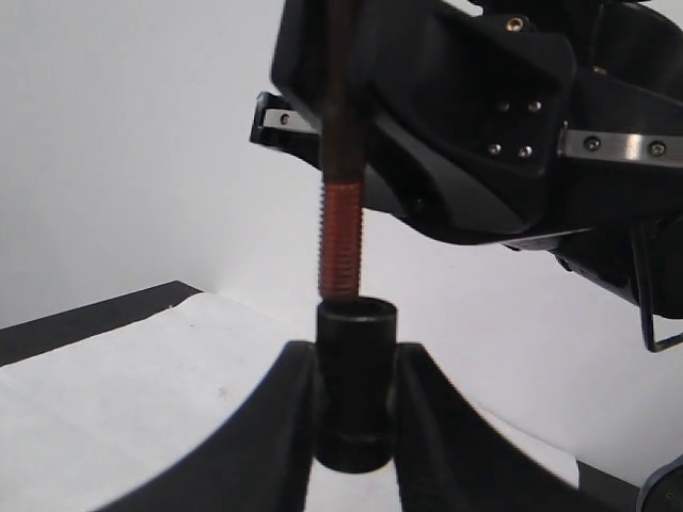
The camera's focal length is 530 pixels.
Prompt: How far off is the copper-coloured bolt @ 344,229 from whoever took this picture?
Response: 0.106 m

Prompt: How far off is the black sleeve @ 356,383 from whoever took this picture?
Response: 0.104 m

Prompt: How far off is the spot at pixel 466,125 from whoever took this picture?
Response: 0.129 m

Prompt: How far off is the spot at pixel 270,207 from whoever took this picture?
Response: 0.746 m

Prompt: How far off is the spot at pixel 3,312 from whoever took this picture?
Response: 1.044 m

